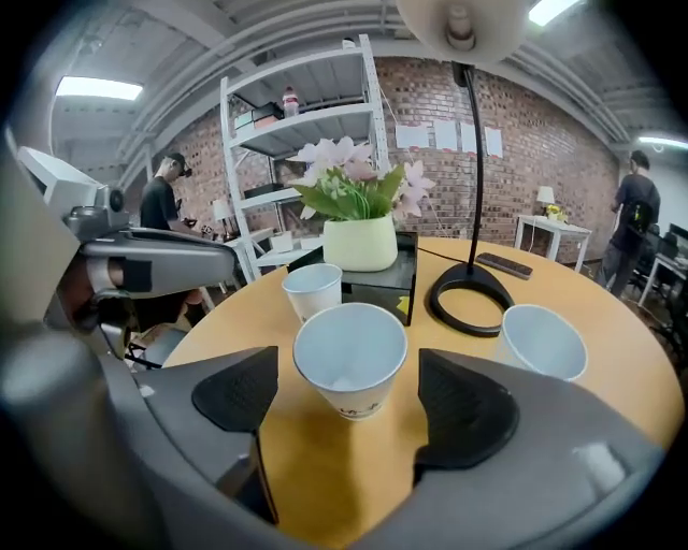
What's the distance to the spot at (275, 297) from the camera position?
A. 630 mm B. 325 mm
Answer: B. 325 mm
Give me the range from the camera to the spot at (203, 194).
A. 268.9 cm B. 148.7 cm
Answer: B. 148.7 cm
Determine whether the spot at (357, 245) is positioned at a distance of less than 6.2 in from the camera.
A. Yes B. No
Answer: B. No
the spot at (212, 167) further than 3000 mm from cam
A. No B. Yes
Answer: A. No
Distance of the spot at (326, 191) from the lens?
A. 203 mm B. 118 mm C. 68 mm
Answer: A. 203 mm
